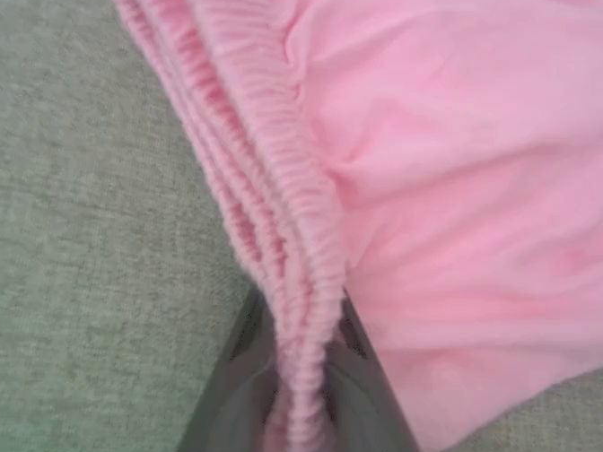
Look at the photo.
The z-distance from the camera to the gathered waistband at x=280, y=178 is 87 millimeters.
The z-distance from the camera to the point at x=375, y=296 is 99 millimeters.
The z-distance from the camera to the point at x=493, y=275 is 105 millimeters.
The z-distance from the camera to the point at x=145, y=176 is 97 millimeters.
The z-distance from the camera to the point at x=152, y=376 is 85 millimeters.
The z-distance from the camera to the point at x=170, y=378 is 86 millimeters.
